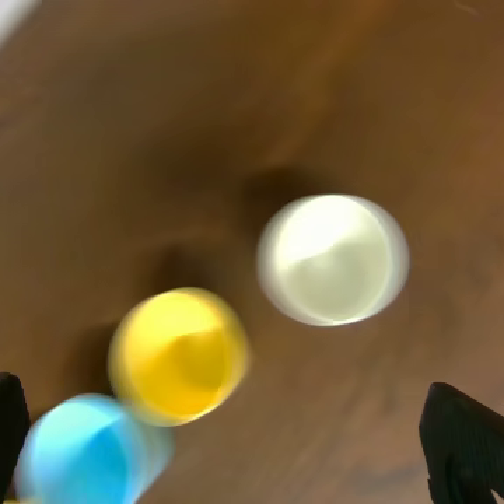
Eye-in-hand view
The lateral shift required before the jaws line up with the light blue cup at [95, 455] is 77 millimetres left.
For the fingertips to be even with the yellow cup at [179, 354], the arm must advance 169 millimetres.
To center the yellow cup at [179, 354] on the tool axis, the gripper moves 25 millimetres left and 114 millimetres down.
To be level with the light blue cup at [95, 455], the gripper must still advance 134 millimetres.
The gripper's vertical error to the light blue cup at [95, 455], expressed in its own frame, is 166 millimetres down.
